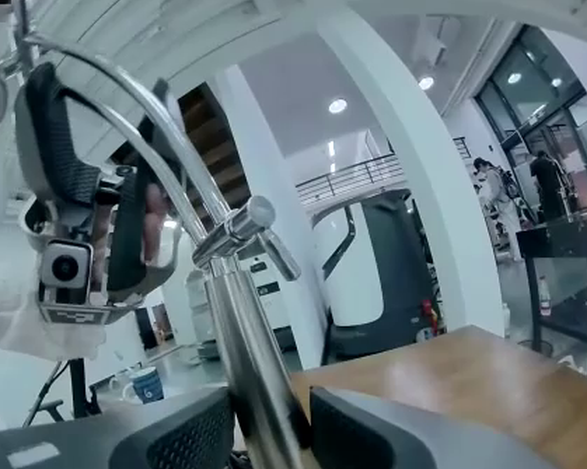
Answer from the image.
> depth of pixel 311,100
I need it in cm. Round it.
490 cm.
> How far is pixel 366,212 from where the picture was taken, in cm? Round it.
135 cm.
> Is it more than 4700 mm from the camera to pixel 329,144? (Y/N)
Y.
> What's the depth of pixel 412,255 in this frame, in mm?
1264 mm.
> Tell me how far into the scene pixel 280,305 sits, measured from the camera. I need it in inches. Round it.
71 in.
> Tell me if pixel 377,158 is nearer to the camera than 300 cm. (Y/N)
N.
